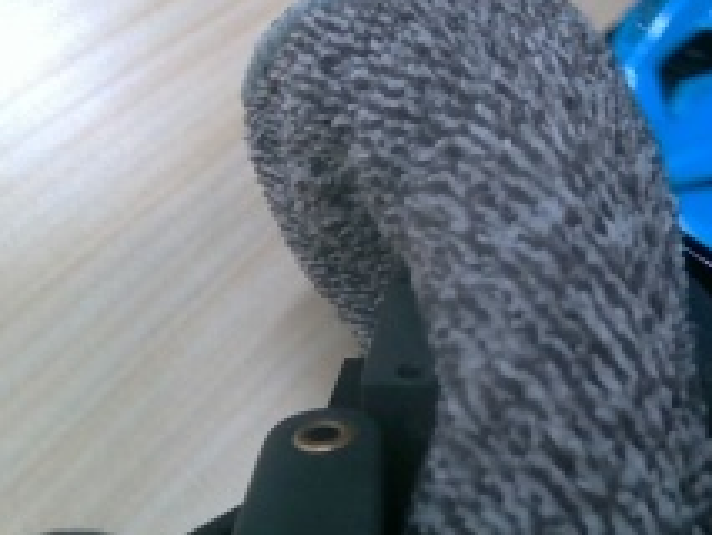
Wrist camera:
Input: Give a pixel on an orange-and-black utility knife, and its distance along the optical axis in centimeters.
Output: I can't find the orange-and-black utility knife in this picture.
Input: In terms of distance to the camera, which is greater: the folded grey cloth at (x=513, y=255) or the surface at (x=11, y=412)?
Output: The surface at (x=11, y=412).
